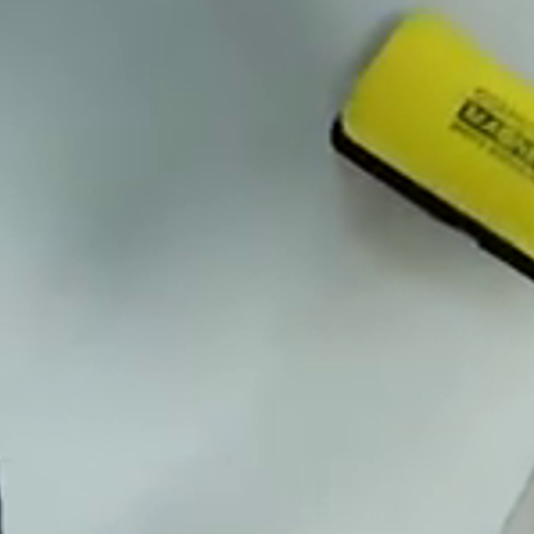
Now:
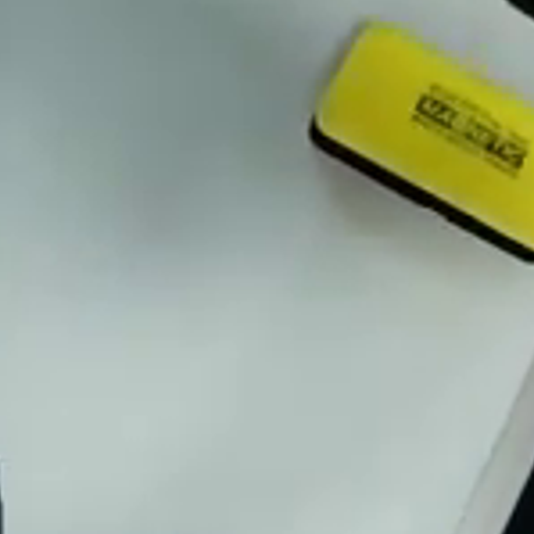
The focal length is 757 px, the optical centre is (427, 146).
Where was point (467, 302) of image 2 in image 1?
[499, 338]
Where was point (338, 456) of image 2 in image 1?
[342, 508]
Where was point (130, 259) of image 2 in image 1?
[116, 267]
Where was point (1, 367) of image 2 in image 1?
out of view
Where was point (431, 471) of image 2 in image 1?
[446, 528]
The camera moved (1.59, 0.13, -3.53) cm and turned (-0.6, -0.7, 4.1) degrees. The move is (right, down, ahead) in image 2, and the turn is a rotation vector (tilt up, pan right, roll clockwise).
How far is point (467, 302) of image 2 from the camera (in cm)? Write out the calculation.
Match in image 1: (499, 338)
Lens distortion: too large to triangulate
Estimated depth ≈ 28.6 cm
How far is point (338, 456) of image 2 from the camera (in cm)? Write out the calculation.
Match in image 1: (342, 508)
Lens distortion: too large to triangulate
Estimated depth ≈ 25.2 cm
